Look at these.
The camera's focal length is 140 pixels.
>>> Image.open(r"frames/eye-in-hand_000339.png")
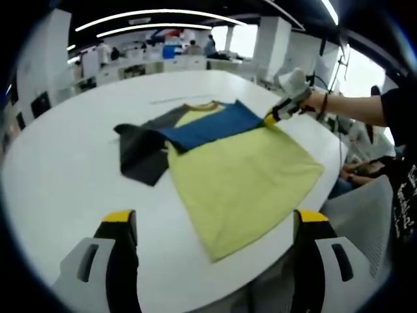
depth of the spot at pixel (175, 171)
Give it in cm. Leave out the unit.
25.2
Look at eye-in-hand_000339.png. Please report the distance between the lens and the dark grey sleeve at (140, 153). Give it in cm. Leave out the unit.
25.8
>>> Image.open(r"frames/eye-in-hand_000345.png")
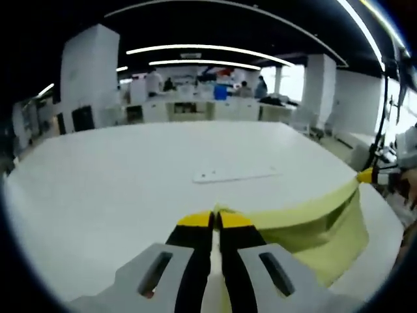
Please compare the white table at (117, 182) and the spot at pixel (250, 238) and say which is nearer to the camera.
spot at pixel (250, 238)
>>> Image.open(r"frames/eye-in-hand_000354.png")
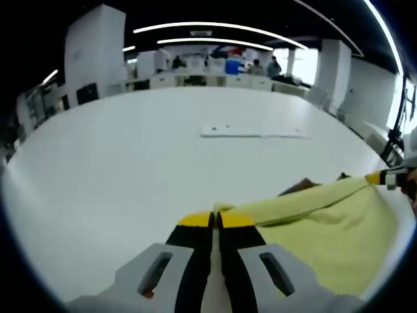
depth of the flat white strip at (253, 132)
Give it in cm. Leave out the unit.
29.4
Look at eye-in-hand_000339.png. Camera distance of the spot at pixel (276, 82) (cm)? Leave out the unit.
308.8
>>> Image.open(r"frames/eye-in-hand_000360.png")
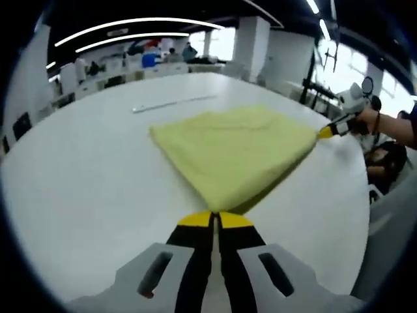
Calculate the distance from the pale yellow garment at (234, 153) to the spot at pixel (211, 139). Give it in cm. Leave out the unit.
5.2
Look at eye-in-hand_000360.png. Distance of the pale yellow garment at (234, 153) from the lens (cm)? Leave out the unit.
21.2
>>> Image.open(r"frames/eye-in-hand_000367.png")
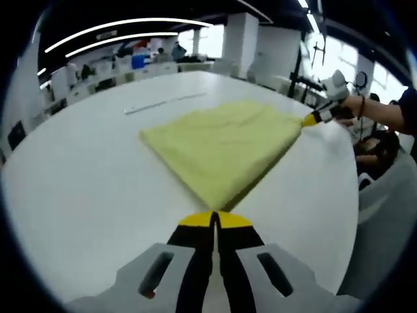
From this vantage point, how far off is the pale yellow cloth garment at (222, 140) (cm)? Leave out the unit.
24.9
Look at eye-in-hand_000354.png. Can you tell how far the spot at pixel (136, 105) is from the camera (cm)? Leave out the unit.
46.0
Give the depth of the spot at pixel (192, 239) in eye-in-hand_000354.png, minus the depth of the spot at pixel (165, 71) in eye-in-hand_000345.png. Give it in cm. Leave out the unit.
-508.8
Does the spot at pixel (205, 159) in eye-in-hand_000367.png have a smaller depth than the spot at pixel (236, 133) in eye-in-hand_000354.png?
yes
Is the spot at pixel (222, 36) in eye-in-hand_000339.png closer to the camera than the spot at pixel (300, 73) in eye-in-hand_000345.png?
no
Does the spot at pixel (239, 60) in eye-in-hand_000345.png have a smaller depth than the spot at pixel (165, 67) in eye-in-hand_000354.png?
no
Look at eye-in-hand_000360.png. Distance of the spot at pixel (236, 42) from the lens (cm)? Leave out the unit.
341.8
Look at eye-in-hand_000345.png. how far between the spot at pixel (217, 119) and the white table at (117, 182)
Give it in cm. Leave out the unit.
202.5
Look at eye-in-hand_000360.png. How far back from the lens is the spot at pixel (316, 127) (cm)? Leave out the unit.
38.4
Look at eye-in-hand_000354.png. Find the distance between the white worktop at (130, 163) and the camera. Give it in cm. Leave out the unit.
19.8
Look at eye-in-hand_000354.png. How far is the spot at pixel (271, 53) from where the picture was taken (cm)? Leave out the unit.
442.9
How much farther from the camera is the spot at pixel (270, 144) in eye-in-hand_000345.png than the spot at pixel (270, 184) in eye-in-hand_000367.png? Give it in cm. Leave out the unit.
43.2
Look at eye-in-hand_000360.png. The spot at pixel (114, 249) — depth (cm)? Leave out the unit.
8.7
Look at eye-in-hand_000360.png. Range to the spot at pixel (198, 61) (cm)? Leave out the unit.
228.6
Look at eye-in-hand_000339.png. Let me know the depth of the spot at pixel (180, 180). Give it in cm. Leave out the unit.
23.9
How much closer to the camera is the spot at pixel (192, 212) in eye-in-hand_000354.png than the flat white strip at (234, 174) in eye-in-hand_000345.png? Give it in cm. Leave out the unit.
25.6
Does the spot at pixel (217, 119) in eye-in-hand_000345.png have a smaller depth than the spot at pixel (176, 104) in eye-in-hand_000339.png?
no
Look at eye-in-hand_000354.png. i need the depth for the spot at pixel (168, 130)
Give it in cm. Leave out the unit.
29.1
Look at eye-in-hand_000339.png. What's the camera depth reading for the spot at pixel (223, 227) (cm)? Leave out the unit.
18.4
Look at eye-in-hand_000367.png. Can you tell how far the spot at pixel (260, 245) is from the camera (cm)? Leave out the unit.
6.2
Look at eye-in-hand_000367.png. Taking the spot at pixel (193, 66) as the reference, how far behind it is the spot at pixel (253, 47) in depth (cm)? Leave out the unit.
92.6
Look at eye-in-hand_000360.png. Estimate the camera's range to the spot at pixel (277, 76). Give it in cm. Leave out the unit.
373.7
